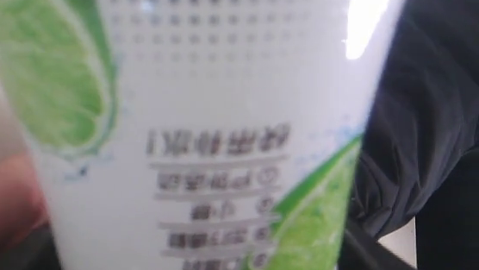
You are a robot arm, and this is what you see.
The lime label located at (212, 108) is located 2.9 in from the end effector's fingertips.
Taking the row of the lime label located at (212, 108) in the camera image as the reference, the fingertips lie below it.
